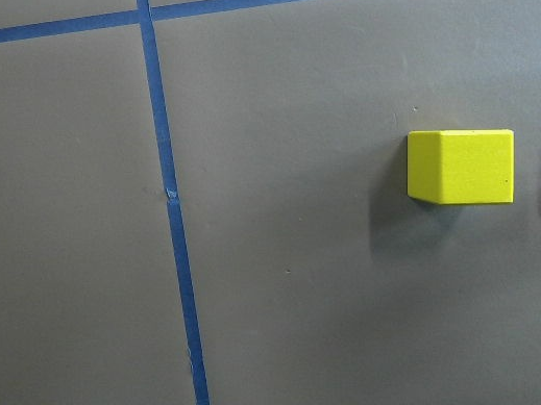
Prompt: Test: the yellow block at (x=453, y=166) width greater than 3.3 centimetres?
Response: Yes

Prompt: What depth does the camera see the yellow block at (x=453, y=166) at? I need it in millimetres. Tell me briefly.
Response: Seen from the camera, the yellow block at (x=453, y=166) lies at a depth of 313 millimetres.

